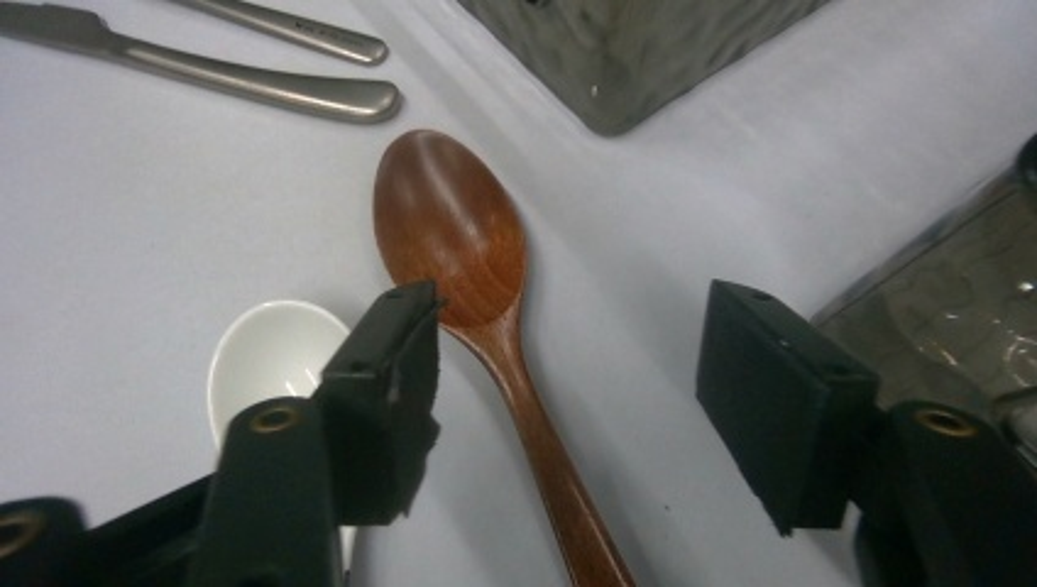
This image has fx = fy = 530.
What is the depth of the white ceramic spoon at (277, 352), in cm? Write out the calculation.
True size ≈ 3.6 cm
Edges: (209, 392), (337, 319)
Size in the image = √((337 - 209)² + (392 - 319)²) = 147 px
Distance = focal length · true size / size in the image = 530 · 3.6 / 147 = 13.0 cm
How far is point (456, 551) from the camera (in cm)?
13.3
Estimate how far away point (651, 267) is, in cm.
16.4
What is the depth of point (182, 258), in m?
0.170
